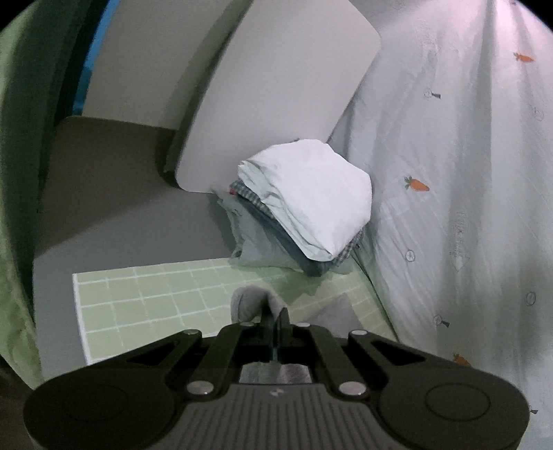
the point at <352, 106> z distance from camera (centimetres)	58.4
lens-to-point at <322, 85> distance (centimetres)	49.0
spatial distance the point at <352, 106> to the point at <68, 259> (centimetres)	70.8
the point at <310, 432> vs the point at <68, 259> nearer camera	point at <310, 432>
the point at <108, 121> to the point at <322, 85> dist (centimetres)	47.8
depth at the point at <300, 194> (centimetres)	42.4
